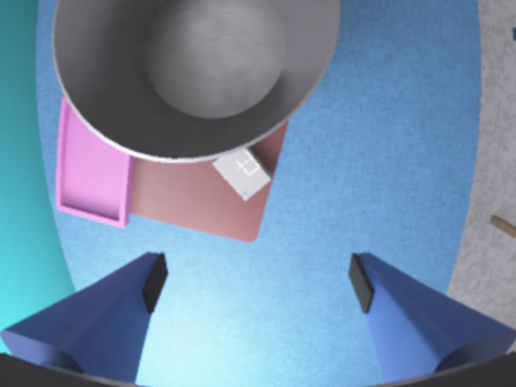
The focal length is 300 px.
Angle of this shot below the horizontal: 72°
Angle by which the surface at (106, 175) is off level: 0°
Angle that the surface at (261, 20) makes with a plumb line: 90°
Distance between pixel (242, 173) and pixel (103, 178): 19.0 centimeters
